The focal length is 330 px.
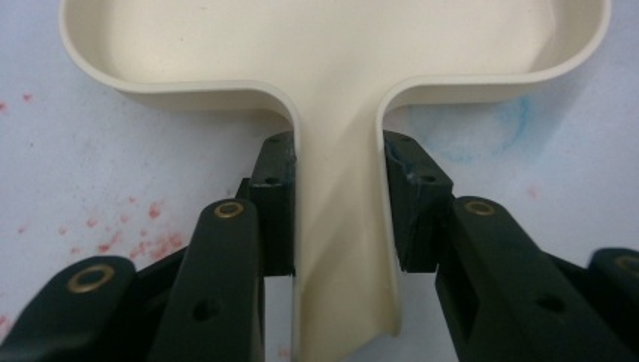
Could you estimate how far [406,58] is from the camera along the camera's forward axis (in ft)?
0.353

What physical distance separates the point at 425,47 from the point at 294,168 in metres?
0.063

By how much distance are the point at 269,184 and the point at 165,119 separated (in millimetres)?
83

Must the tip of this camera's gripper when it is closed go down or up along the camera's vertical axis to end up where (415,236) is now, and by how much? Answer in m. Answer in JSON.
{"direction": "down", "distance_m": 0.017}

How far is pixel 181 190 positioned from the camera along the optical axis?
0.426 feet

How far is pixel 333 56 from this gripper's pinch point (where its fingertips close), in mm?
37

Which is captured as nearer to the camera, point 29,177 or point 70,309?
point 70,309

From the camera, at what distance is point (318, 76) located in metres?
0.109

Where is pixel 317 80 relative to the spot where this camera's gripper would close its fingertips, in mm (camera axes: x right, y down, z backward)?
(-6, -29, -1)

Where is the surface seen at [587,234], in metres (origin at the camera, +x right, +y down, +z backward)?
(0.098, 0.019, -0.119)

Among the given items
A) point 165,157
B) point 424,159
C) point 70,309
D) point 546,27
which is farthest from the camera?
point 165,157

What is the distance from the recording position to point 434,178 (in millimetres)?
73

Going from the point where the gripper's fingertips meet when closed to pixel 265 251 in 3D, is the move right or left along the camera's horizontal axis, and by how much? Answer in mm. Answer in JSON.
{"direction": "left", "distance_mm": 17}

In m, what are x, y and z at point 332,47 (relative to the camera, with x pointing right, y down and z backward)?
(0.004, -0.045, -0.110)

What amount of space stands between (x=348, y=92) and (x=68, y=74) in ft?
0.398

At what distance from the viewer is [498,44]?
10.8cm

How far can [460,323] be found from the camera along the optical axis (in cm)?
6.7

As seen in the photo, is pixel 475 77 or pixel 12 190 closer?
pixel 475 77

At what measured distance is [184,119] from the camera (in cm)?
13.3

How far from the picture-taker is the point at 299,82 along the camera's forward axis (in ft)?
0.357

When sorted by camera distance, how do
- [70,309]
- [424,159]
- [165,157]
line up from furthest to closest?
[165,157] > [424,159] > [70,309]

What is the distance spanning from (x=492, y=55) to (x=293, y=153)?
0.245ft

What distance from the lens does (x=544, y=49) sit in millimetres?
107

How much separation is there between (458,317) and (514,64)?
86 millimetres

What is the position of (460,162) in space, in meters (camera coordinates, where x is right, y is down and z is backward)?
(0.054, -0.007, -0.124)

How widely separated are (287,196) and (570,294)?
0.176ft

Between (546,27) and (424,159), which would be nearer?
(424,159)
